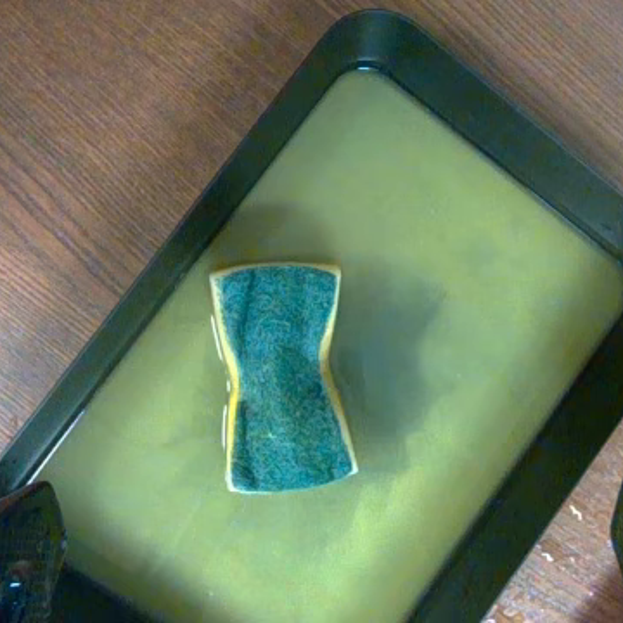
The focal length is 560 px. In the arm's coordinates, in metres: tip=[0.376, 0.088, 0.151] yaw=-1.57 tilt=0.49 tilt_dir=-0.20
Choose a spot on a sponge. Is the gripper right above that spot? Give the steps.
Sponge: pixel (289, 443)
Where the gripper would land: (305, 405)
Error right in the image ≈ -0.006 m
Error up in the image ≈ -0.014 m
Image right, in the arm's axes = (cos(yaw), sin(yaw)) = (cos(-1.57), sin(-1.57)) = (0.001, -1.000)
Image up, in the arm's axes = (-sin(yaw), cos(yaw)) = (1.000, 0.001)
Move = error right * image right + error up * image up = -0.006 * (0.001, -1.000) + (-0.014) * (1.000, 0.001) = (-0.014, 0.006) m
Goal = tip + move = (0.376, 0.088) + (-0.014, 0.006) = (0.362, 0.094) m
Distance to move = sqrt((-0.014)^2 + 0.006^2) = 0.015 m
Lined up (within 0.02 m)? 0.015 < 0.02, so yes
